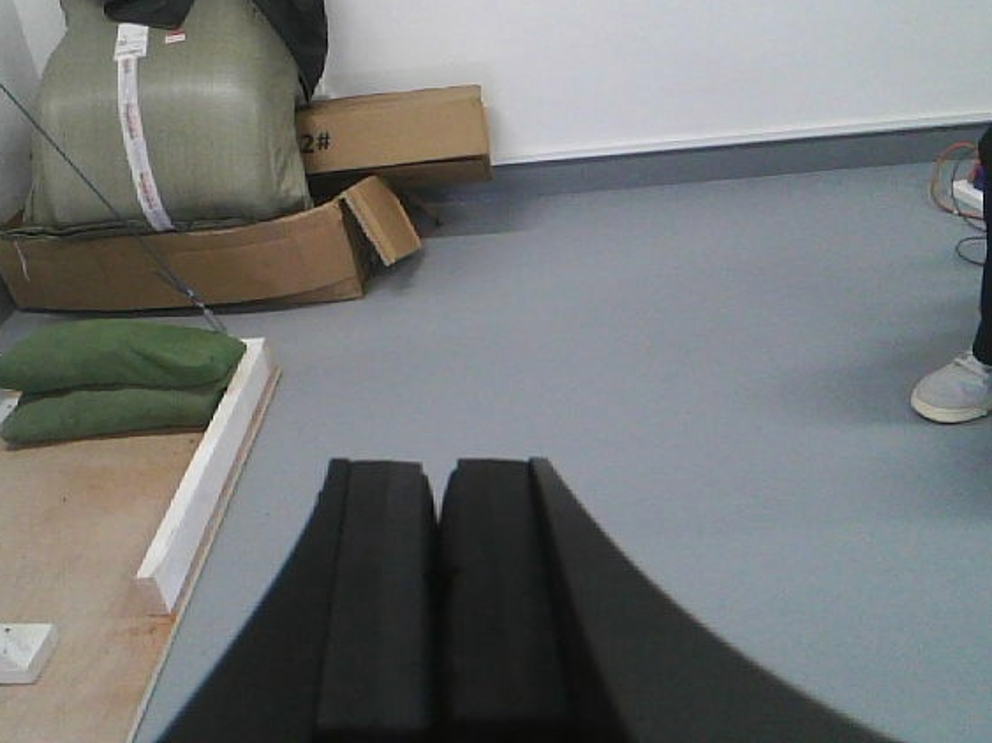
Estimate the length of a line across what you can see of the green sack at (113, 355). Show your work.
Physical size ≈ 13.1 cm
Edge pixels: (112, 318), (114, 385)
Size in the image = √((114 - 112)² + (385 - 318)²) = 67 px
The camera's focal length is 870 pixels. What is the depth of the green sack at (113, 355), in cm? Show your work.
Depth = focal length × physical size / size in the image = 870 × 13.1 / 67 = 170.1 cm
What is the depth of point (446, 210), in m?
2.528
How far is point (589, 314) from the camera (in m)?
1.918
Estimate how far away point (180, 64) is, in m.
1.958
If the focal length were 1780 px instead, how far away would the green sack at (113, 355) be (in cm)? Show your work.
Depth = focal length × physical size / size in the image = 1780 × 13.1 / 67 = 348.0 cm
